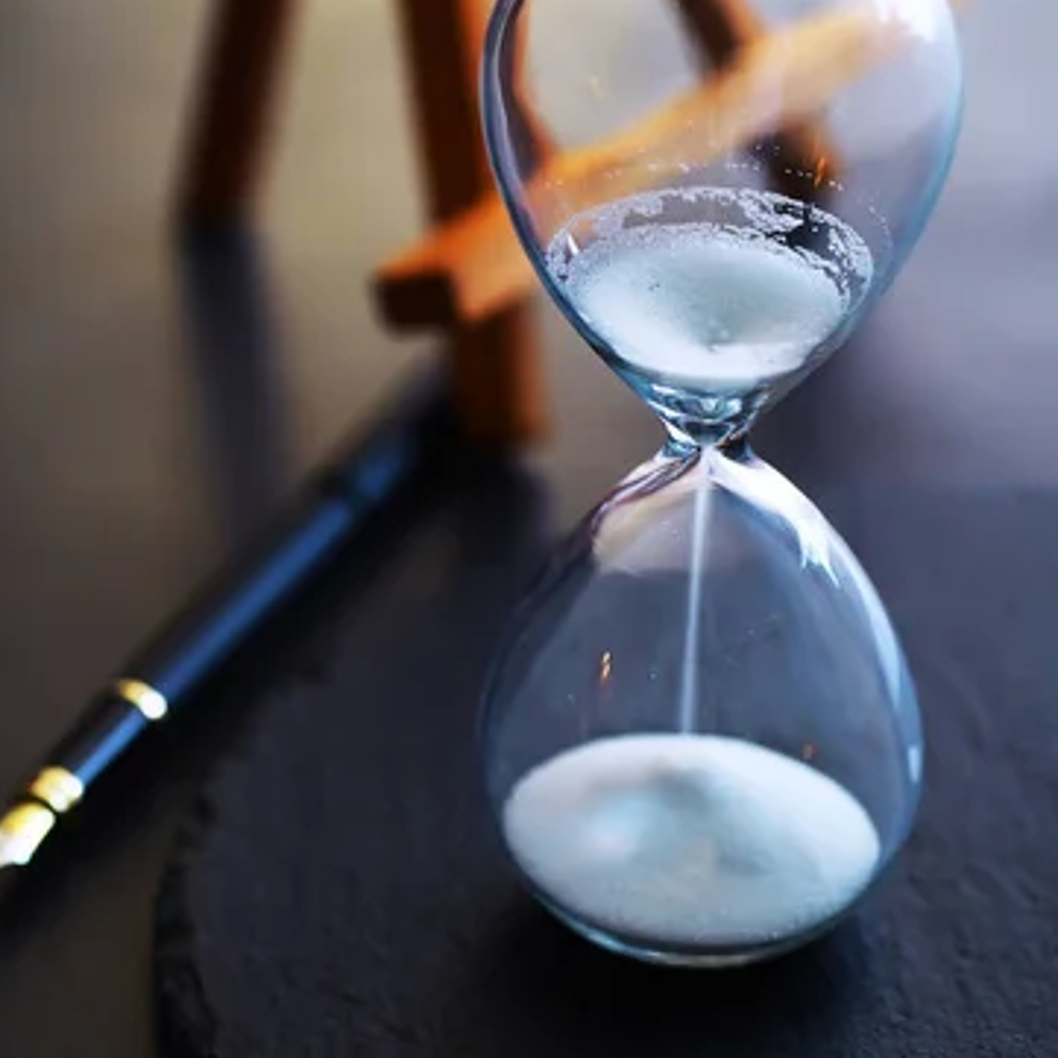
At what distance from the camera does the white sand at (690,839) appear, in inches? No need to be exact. 21
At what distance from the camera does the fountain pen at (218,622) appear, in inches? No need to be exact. 23
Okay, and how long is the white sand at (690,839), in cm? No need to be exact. 5
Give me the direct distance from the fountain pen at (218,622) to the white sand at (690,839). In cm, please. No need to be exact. 10
